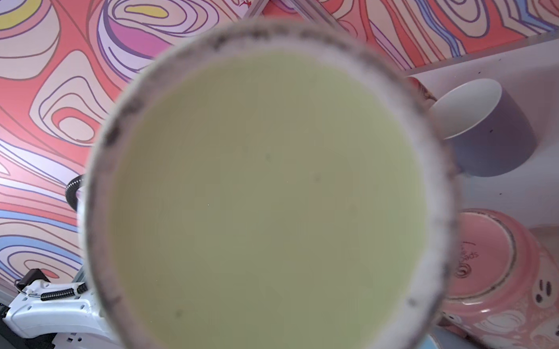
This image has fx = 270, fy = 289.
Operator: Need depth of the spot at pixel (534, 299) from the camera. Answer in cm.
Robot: 20.3 cm
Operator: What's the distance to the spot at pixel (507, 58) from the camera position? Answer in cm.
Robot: 49.9 cm
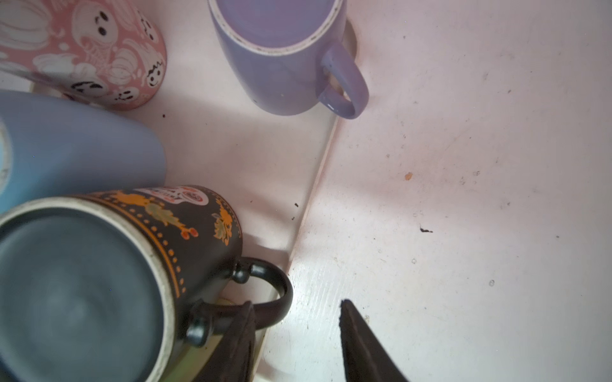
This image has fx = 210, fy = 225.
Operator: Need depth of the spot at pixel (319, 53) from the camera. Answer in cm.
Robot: 12.1 cm
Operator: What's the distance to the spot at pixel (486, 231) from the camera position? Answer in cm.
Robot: 20.2 cm
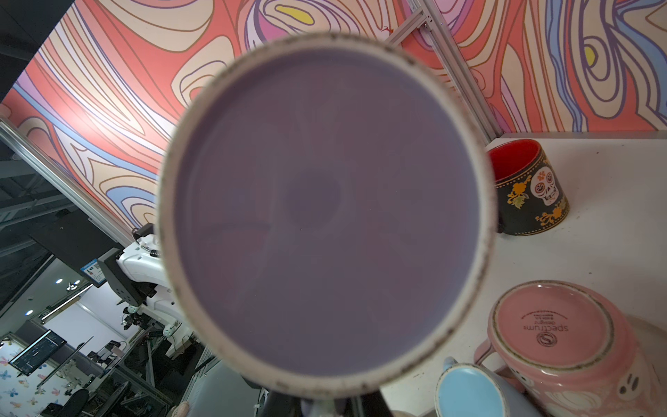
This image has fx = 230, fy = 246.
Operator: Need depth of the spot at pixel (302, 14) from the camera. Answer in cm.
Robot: 60.1 cm
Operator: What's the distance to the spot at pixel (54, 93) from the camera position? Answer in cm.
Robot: 61.2 cm
